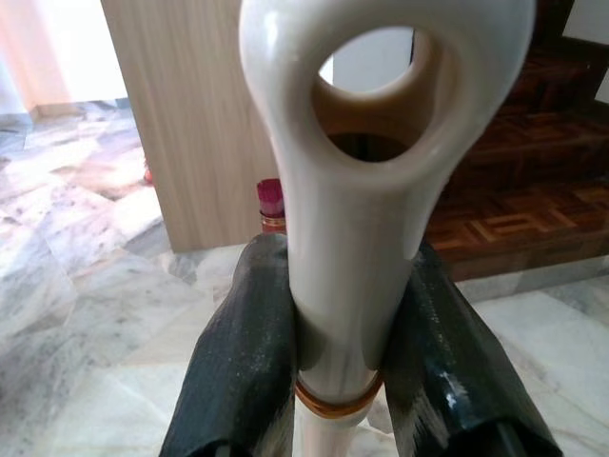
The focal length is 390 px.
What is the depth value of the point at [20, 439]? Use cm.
84.3
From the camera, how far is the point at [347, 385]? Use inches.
3.3
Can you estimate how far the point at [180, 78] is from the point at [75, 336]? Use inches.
29.7
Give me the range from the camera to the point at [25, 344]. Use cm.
104.1
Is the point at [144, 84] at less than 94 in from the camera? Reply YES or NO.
YES
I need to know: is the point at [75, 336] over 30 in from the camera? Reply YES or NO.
YES
